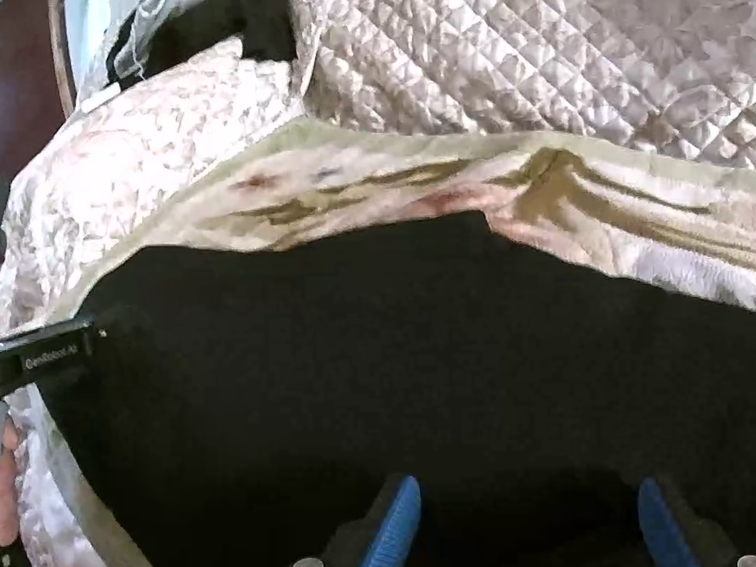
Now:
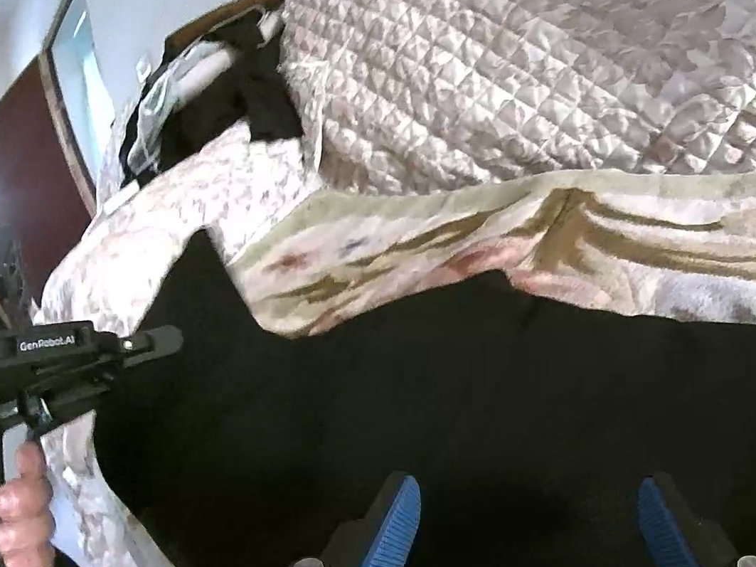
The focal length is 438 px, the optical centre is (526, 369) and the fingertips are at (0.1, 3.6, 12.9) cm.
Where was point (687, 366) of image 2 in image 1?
[670, 337]
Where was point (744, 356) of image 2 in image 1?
[727, 336]
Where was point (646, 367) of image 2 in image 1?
[625, 328]
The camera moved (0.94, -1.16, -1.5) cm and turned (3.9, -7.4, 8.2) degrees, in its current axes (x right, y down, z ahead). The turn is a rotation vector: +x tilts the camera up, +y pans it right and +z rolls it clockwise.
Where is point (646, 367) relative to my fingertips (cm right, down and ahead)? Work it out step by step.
Match in image 1: (625, 328)
Lens distortion: small
Without the rotation = (625, 328) rotated by (-3.9, 7.4, -8.2) degrees = (681, 339)
Shift in x = 681 - 646 = 35 px
Pixels from centre = 681 - 526 = 155 px
Depth = (focal length × move right - pixels from centre × move ahead) / shift = (438 × 0.94 - 155 × (-1.5)) / 35 = (411.72 - (-232.5)) / 35 = 644.22 / 35 = 18.4 cm
Right of the camera ≈ 5.2 cm
Down from the camera ≈ -0.1 cm
From the fingertips = (right, down, depth) - fingertips = (5.2, -0.1, 18.4) - (0.1, 3.6, 12.9) = (5.1, -3.7, 5.5) cm
Between the fingers? no
